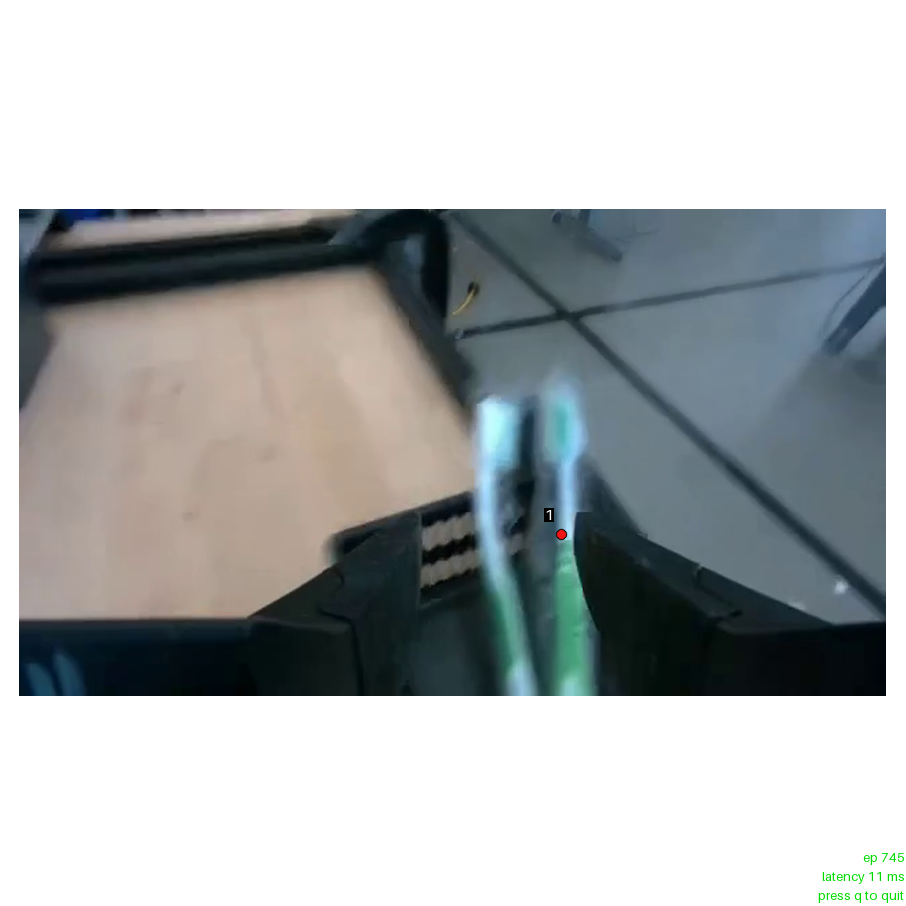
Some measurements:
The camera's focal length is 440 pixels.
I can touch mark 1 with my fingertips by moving 31 mm right, 33 mm down and 53 mm forward.
